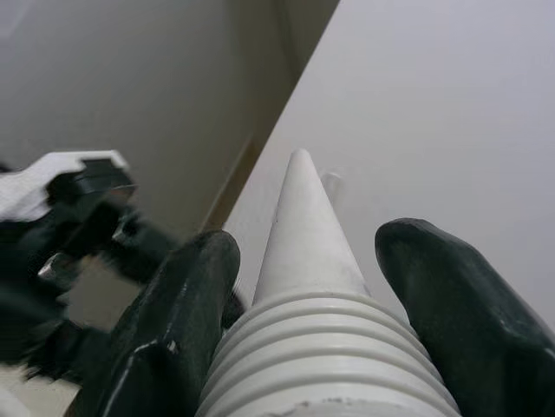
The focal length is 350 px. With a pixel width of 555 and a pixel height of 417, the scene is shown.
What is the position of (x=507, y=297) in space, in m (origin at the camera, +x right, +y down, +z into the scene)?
(0.040, 0.016, 0.060)

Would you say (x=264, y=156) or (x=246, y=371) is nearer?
(x=246, y=371)

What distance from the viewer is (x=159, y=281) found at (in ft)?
0.227

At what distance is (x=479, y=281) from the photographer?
2.50 inches

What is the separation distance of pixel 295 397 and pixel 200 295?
0.085 feet

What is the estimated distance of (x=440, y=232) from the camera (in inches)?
3.23

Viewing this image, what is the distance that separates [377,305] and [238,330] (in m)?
0.029

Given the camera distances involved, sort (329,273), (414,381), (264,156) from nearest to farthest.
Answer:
(414,381), (329,273), (264,156)

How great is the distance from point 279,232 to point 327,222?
0.017m

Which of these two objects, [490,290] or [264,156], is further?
[264,156]

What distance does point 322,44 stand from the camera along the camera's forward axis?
867mm

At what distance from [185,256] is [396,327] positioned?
46 mm

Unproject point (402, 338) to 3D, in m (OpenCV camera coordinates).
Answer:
(0.024, 0.026, 0.066)

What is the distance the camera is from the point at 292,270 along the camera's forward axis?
9.5 cm

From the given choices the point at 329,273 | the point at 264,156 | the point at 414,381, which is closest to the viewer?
the point at 414,381

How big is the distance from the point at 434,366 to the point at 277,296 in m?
0.035

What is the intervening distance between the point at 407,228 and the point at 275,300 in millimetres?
40

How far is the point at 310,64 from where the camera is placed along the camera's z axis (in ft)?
2.827

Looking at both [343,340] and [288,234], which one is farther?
[288,234]

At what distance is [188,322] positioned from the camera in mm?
62

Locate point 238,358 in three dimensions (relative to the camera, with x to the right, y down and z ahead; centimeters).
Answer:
(-0.7, 2.8, 6.4)

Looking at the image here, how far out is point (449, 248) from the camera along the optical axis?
0.239ft

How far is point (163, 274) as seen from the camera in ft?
0.234
